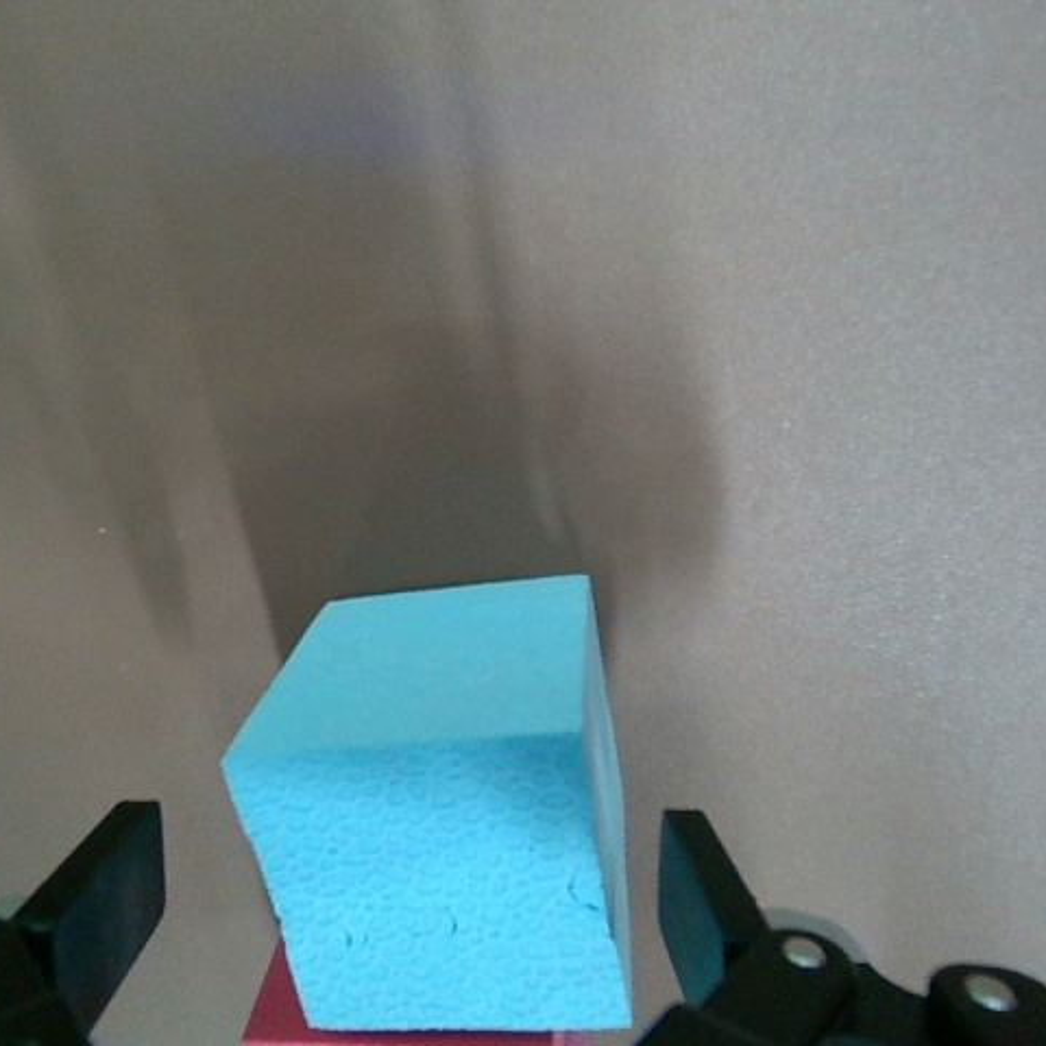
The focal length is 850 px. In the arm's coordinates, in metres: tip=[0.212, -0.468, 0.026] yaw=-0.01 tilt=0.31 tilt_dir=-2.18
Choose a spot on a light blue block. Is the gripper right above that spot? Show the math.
Light blue block: pixel (423, 768)
Going straight down, the gripper lands at: (413, 851)
Error right in the picture ≈ 0.010 m
Error up in the picture ≈ 0.040 m
Picture right, in the arm's axes = (cos(yaw), sin(yaw)) = (cos(-0.01), sin(-0.01)) = (1.000, -0.010)
Picture up, in the arm's axes = (-sin(yaw), cos(yaw)) = (0.010, 1.000)
Move = error right · picture right + error up · picture up = 0.010 · (1.000, -0.010) + 0.040 · (0.010, 1.000) = (0.010, 0.040) m
Goal = tip + move = (0.212, -0.468) + (0.010, 0.040) = (0.222, -0.428) m
Distance to move = √(0.010² + 0.040²) = 0.041 m
Lined up (within 0.02 m)? 0.041 ≥ 0.02, so no
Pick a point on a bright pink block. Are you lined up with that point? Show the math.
Bright pink block: pixel (277, 1014)
Going straight down, the gripper lands at: (413, 851)
Error right in the picture ≈ -0.024 m
Error up in the picture ≈ -0.026 m
Picture right, in the arm's axes = (cos(yaw), sin(yaw)) = (cos(-0.01), sin(-0.01)) = (1.000, -0.010)
Picture up, in the arm's axes = (-sin(yaw), cos(yaw)) = (0.010, 1.000)
Move = error right · picture right + error up · picture up = -0.024 · (1.000, -0.010) + (-0.026) · (0.010, 1.000) = (-0.024, -0.026) m
Goal = tip + move = (0.212, -0.468) + (-0.024, -0.026) = (0.188, -0.494) m
Distance to move = √((-0.024)² + (-0.026)²) = 0.035 m
Lined up (within 0.02 m)? 0.035 ≥ 0.02, so no
